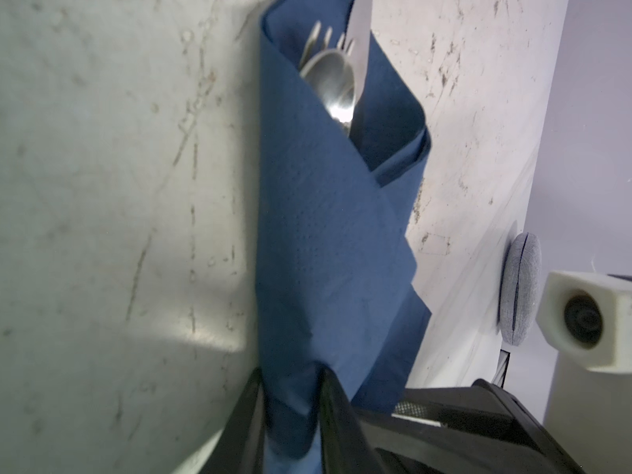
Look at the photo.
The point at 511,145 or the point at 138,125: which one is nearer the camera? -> The point at 138,125.
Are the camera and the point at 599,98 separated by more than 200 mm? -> Yes.
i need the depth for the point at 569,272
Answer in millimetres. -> About 123 mm.
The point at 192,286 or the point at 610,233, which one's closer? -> The point at 192,286.
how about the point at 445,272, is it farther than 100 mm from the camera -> Yes.
